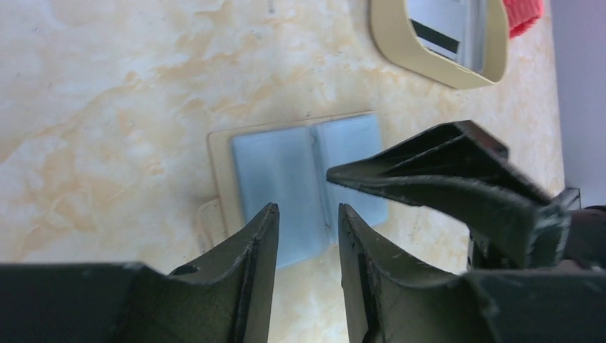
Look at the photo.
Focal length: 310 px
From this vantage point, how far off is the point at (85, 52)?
Somewhere near 15.8 cm.
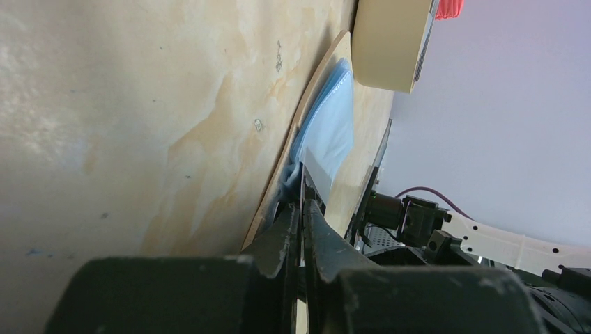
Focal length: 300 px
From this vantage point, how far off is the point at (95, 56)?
Somewhere near 4.8 cm.
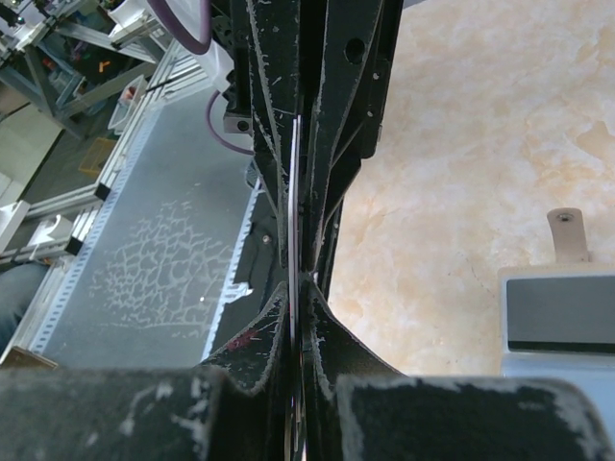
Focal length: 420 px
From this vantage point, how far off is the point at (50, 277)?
Somewhere near 75.0 cm.
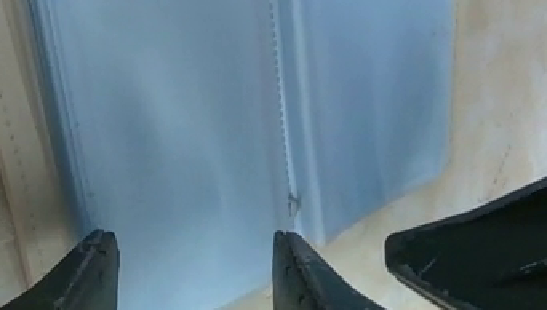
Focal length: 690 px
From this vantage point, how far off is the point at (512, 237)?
Somewhere near 20.3 cm.
